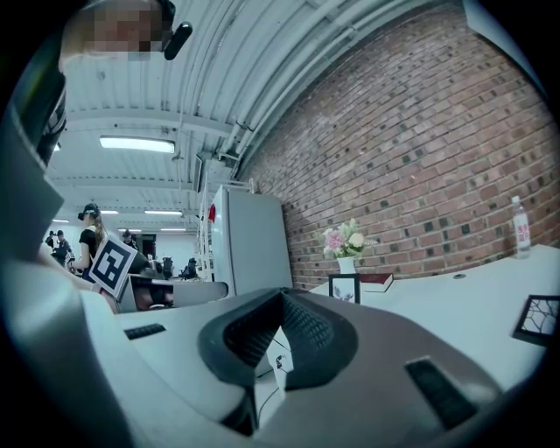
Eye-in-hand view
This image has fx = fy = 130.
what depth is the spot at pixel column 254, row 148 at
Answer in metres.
Estimated at 1.971 metres.

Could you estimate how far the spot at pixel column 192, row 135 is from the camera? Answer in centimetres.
Close to 173.0 centimetres.

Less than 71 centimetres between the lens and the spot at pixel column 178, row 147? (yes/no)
no

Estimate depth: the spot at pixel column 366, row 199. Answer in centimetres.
Looks like 67.5 centimetres.

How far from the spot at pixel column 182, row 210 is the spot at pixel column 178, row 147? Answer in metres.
Approximately 2.877 metres.

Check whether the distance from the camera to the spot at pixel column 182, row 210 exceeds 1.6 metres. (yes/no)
yes

